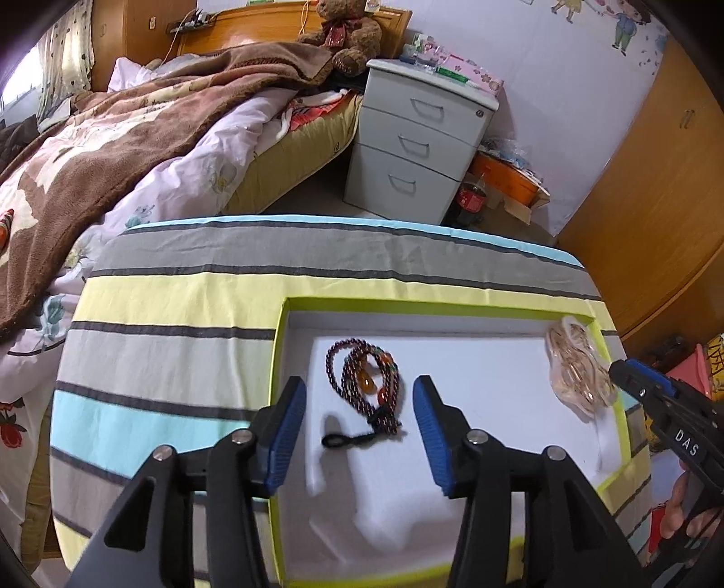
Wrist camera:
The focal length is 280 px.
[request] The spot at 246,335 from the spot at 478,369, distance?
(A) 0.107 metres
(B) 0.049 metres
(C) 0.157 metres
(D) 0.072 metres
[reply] C
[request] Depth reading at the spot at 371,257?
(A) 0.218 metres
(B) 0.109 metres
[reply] A
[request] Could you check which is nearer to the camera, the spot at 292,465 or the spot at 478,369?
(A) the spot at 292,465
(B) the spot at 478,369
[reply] A
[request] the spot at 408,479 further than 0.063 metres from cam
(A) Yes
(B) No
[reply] A
